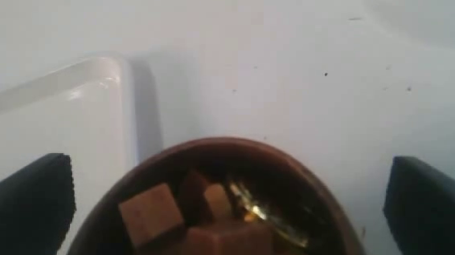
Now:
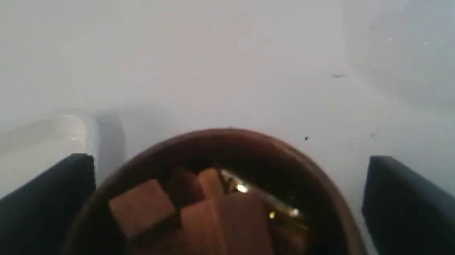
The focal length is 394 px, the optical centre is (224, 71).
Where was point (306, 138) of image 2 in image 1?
[325, 74]
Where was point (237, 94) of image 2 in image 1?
[259, 38]
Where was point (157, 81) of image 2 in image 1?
[183, 30]
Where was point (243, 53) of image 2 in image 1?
[262, 2]
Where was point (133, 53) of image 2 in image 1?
[158, 7]
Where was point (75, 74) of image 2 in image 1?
[106, 27]
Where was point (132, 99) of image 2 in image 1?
[160, 46]
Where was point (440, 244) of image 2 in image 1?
on the gripper
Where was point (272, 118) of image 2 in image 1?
[292, 57]
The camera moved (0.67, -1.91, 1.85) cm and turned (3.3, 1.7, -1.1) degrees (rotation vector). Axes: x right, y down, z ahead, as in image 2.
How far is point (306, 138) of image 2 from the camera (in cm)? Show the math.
Match in image 1: (325, 74)
Lens distortion: small
With the camera's turn undone = (325, 74) rotated by (-3.3, -1.7, 1.1) degrees = (313, 98)
Shift in y = 98 - 138 = -40 px
Pixels from centre = 98 - 71 = 27 px
Depth = (focal length · move down - pixels from centre · move ahead) / shift = (394 · (-1.91) - 27 · 1.85) / (-40) = (-752.54 - 49.95) / (-40) = -802.49 / (-40) = 20.1 cm
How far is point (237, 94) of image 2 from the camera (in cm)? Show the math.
Match in image 1: (259, 38)
Lens distortion: small
With the camera's turn undone = (259, 38) rotated by (-3.3, -1.7, 1.1) degrees = (248, 61)
Shift in y = 61 - 94 = -33 px
Pixels from centre = 61 - 71 = -10 px
Depth = (focal length · move down - pixels from centre · move ahead) / shift = (394 · (-1.91) - (-10) · 1.85) / (-33) = (-752.54 - (-18.5)) / (-33) = -734.04 / (-33) = 22.2 cm
